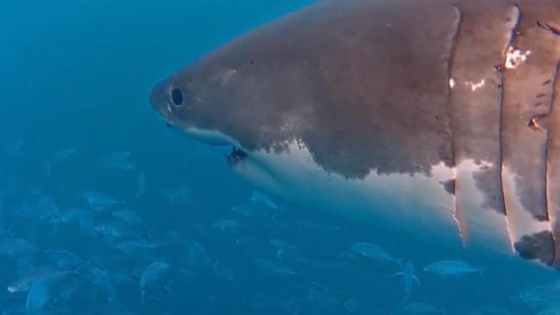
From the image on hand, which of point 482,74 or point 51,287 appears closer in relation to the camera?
point 482,74

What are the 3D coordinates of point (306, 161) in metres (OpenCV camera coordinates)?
(0.11, 0.02, 2.56)

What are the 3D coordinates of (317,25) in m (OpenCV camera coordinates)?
(0.16, -0.56, 2.68)

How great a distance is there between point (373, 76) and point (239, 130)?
64 cm

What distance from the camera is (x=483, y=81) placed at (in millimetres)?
2223

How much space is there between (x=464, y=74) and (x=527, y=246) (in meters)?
0.67

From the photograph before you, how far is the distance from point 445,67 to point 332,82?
1.46 ft

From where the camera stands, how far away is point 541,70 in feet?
7.13

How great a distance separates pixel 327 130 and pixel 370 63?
31cm

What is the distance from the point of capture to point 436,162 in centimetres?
229

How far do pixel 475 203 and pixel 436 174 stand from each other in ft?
0.57

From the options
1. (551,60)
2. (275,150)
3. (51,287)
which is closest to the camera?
(551,60)

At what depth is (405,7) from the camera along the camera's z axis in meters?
2.53

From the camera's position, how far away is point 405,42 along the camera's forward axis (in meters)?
2.40

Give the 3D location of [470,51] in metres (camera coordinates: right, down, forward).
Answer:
(0.69, -0.38, 2.28)

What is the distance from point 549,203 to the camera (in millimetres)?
2170

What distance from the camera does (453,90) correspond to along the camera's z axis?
2271 millimetres

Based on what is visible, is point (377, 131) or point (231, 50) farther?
point (231, 50)

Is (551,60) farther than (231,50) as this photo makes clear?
No

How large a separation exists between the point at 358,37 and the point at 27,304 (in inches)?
224

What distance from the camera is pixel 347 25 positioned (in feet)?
8.46

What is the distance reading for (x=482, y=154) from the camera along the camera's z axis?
86.9 inches

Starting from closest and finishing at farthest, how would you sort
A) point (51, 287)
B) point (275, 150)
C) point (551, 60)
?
point (551, 60) < point (275, 150) < point (51, 287)
